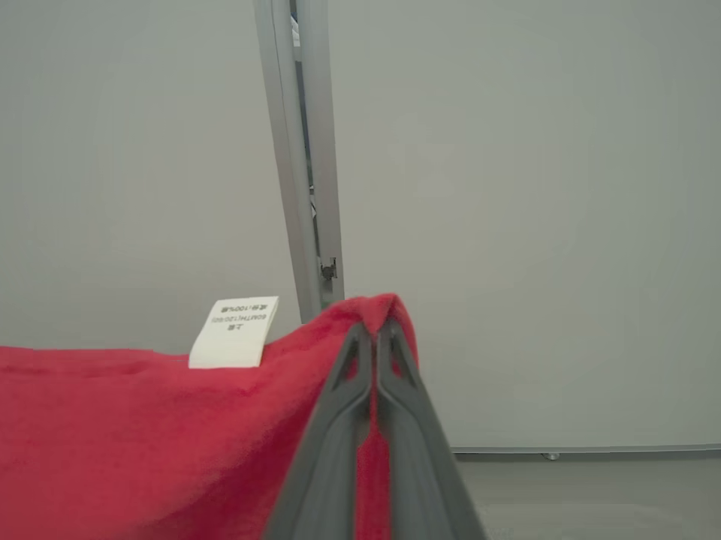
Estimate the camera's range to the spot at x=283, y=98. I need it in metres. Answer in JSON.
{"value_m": 0.445}
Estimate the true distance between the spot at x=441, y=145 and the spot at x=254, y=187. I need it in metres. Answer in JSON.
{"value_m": 0.246}
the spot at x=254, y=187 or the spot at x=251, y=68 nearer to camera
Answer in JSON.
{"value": "spot at x=251, y=68"}
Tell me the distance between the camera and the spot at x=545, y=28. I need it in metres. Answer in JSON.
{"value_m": 0.396}
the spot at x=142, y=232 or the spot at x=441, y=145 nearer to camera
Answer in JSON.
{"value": "spot at x=441, y=145"}
